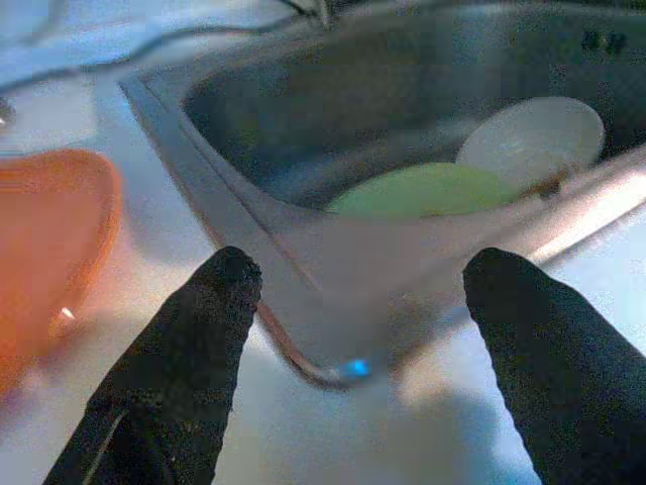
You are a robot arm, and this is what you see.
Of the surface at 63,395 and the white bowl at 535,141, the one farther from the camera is the white bowl at 535,141.
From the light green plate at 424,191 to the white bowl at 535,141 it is 16.0cm.
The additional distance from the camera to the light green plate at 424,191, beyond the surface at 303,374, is 34.9cm.
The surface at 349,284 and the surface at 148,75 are 36.6cm apart.
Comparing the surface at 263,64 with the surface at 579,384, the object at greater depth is the surface at 263,64.
